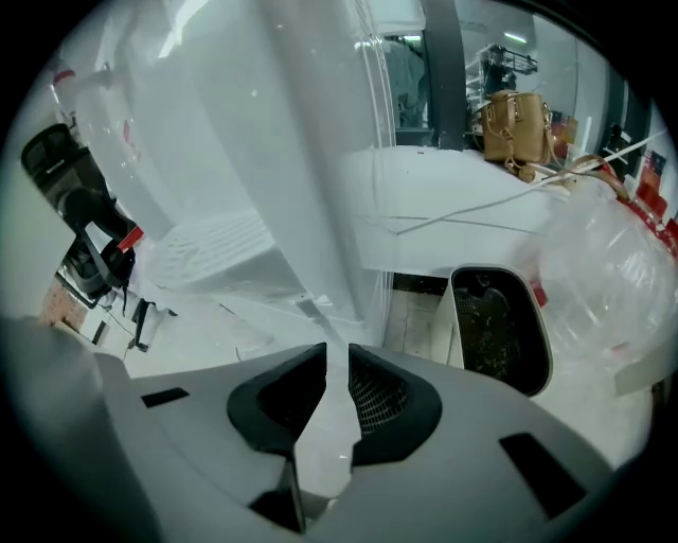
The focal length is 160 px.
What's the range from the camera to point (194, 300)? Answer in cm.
Approx. 73.8cm

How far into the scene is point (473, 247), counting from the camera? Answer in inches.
Approx. 12.4in

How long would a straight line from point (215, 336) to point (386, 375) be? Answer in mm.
Approx. 770mm

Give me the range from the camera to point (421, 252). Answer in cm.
Approx. 38.4cm

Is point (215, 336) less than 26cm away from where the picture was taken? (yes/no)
No

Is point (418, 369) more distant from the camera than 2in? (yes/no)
Yes

